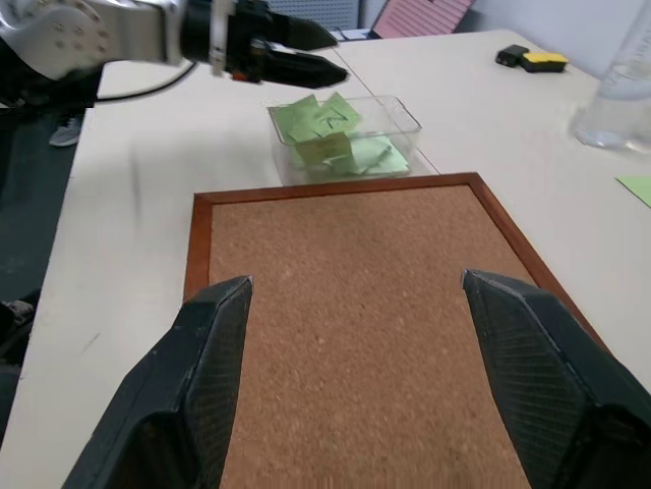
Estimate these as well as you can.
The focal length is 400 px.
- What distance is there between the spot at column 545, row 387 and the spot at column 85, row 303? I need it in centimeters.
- Just about 33.1 centimeters.
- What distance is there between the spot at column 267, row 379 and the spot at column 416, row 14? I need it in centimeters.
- Just about 101.0 centimeters.
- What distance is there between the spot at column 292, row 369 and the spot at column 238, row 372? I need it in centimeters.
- Just about 17.9 centimeters.
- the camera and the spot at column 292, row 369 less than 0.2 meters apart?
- No.
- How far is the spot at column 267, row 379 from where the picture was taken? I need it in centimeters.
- Its depth is about 25.4 centimeters.
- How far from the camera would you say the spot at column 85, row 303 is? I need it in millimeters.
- Maybe 312 millimeters.
